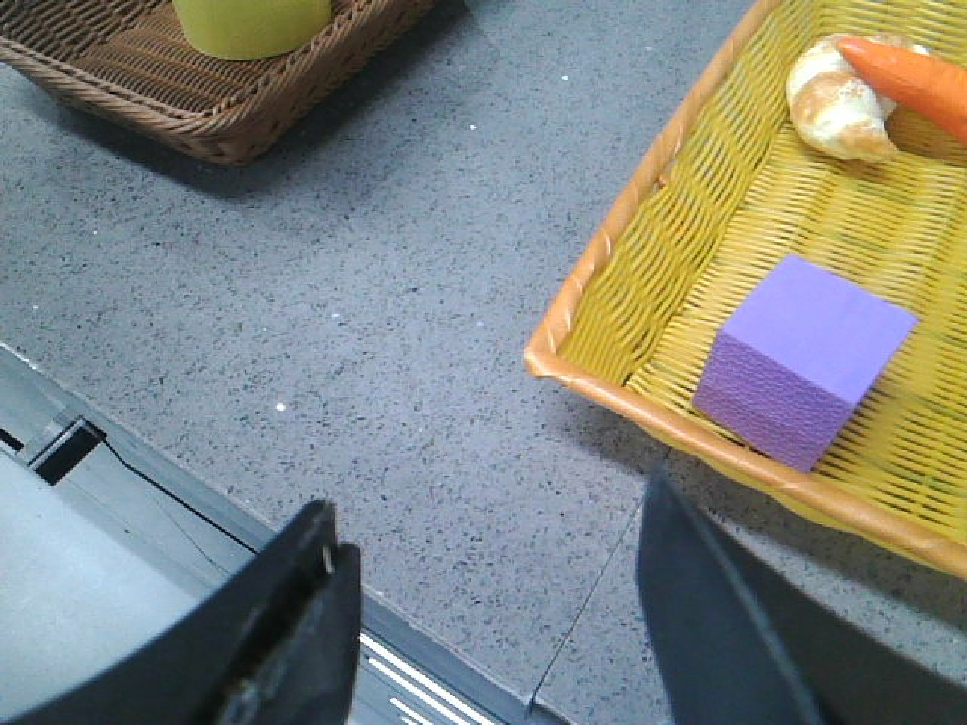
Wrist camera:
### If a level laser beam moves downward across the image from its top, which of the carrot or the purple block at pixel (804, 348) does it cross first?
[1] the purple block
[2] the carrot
[2] the carrot

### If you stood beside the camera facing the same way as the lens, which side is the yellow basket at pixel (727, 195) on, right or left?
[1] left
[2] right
[2] right

